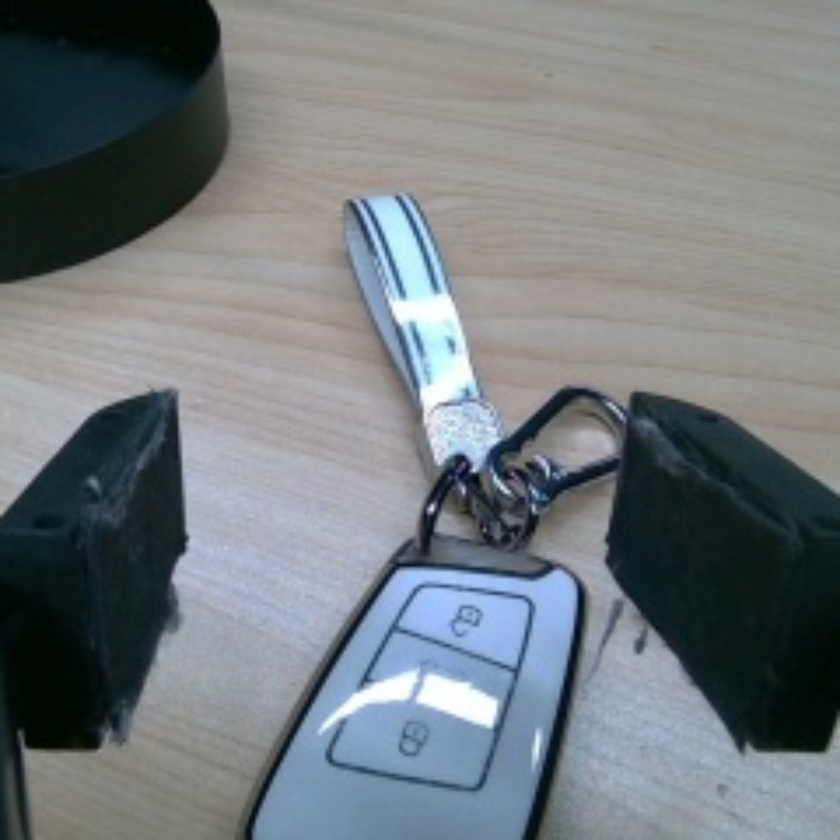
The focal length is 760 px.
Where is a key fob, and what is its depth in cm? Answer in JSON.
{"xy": [414, 757], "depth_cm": 11.0}
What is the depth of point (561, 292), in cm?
20.3
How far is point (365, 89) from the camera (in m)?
0.277
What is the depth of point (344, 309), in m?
0.198
